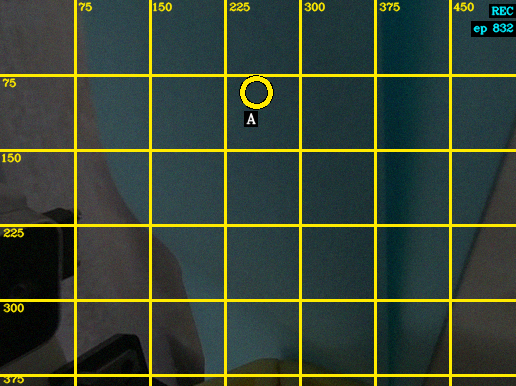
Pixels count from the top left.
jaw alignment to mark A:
left by 0 centimeters / up by 6 centimeters
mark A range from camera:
7 centimeters
